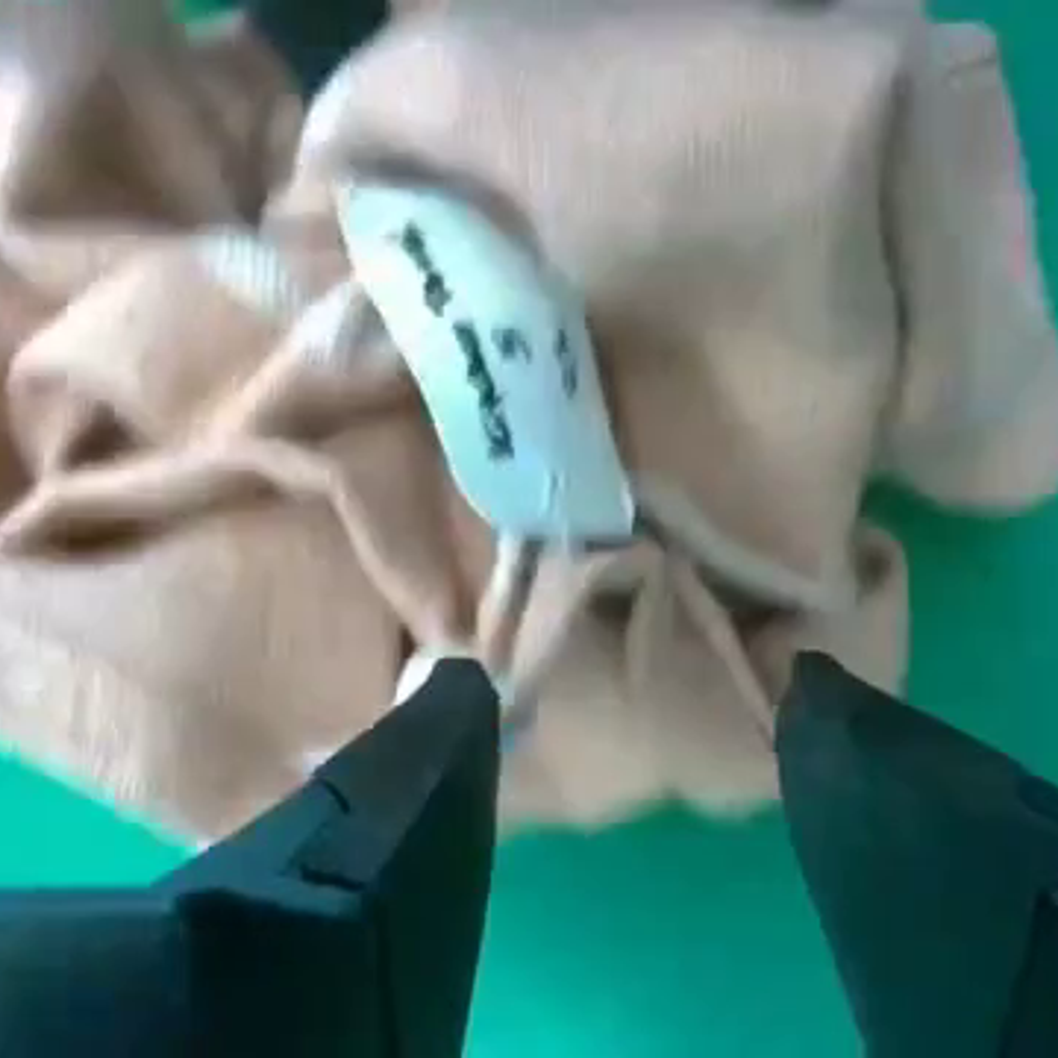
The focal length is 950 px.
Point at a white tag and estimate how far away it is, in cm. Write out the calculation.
Pixel: (483, 318)
Opposite edges: (418, 189), (588, 538)
Apparent span = sqrt((588 - 418)^2 + (538 - 189)^2) = 388 px
Actual span ≈ 4.6 cm
Distance = focal length * actual span / apparent span = 950 * 4.6 / 388 = 11.3 cm
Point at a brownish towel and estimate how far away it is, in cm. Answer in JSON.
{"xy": [83, 471], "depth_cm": 14.6}
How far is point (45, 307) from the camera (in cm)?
15.5
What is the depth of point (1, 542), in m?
0.15
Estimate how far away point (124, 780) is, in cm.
13.7
